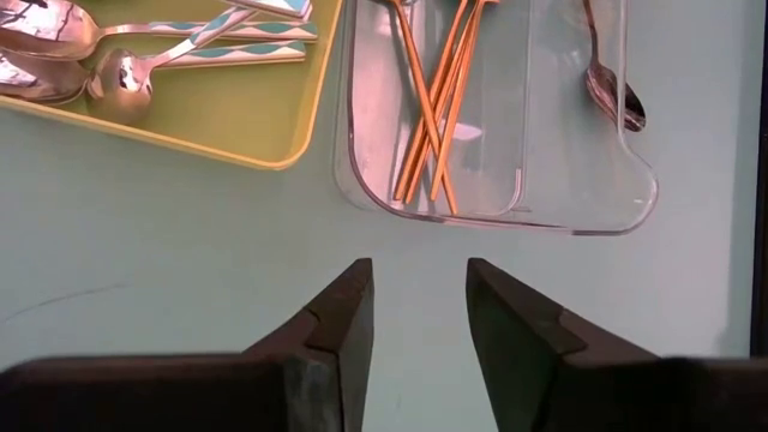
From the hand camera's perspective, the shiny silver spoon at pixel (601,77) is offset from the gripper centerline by 50 mm up.
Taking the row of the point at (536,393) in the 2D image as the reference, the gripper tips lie above it.
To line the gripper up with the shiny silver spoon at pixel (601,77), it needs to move 183 mm right.
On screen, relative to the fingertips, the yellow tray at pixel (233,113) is higher.
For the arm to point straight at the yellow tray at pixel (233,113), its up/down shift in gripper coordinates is 30 mm up.
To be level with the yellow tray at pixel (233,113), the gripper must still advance 156 mm.
